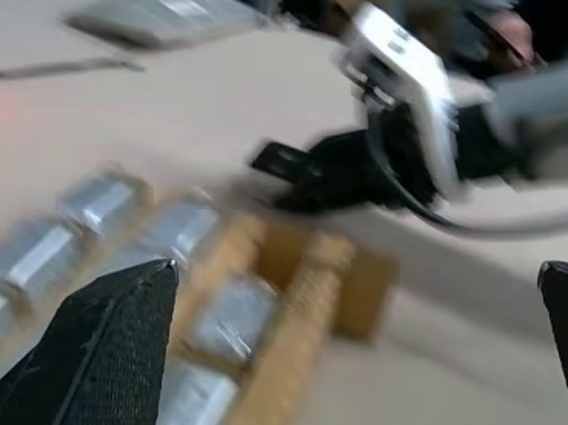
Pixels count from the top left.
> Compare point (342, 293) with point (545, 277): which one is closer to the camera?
point (545, 277)
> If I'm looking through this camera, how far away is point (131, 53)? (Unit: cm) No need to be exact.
64
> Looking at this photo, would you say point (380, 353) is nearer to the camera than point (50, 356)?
no
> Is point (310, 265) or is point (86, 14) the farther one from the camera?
point (86, 14)
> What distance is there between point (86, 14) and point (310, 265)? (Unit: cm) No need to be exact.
50
